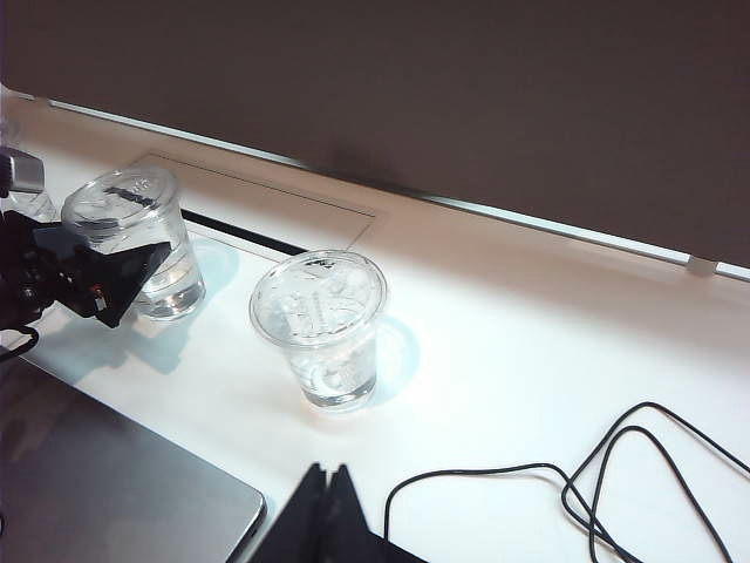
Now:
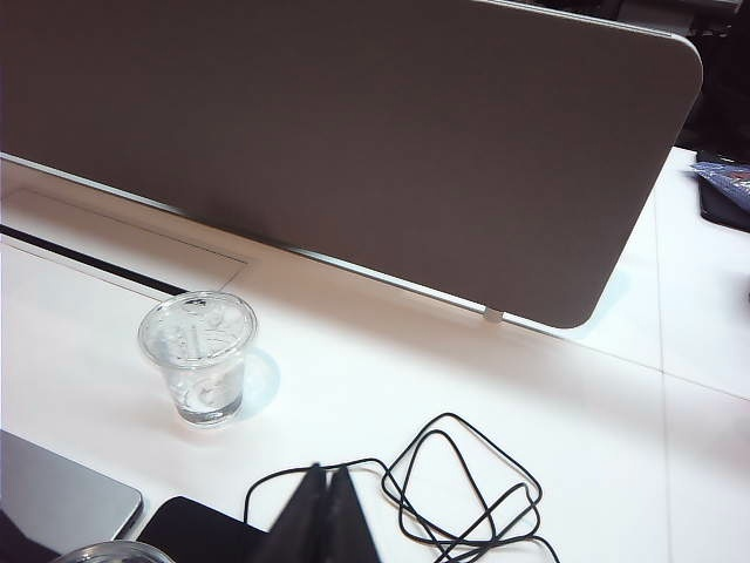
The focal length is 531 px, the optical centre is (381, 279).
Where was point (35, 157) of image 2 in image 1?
[158, 119]
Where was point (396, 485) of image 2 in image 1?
[583, 501]
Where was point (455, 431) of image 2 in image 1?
[659, 427]
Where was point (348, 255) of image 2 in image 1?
[496, 198]
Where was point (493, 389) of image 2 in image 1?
[712, 370]
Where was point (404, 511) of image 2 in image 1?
[597, 540]
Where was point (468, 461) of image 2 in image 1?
[682, 468]
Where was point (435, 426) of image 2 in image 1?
[631, 420]
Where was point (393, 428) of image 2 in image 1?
[570, 421]
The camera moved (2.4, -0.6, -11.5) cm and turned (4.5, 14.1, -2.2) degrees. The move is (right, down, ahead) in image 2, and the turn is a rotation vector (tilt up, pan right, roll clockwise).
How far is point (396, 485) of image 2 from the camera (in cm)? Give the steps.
Match in image 1: (583, 501)
Lens distortion: small
With the camera's turn undone = (583, 501) rotated by (-4.5, -14.1, 2.2) degrees = (439, 542)
Shift in y = 542 - 485 = 57 px
Pixels from centre = 542 - 279 = 263 px
Depth = (focal length × move down - pixels from centre × move ahead) / shift = (531 × (-0.6) - 263 × (-11.5)) / 57 = (-318.6 - (-3024.5)) / 57 = 2705.9 / 57 = 47.5 cm
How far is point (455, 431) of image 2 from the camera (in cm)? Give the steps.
Match in image 1: (659, 427)
Lens distortion: small
With the camera's turn undone = (659, 427) rotated by (-4.5, -14.1, 2.2) degrees = (507, 465)
Shift in x = 507 - 455 = 52 px
Pixels from centre = 507 - 381 = 126 px
Depth = (focal length × move right - pixels from centre × move ahead) / shift = (531 × 2.4 - 126 × (-11.5)) / 52 = (1274.4 - (-1449)) / 52 = 2723.4 / 52 = 52.4 cm
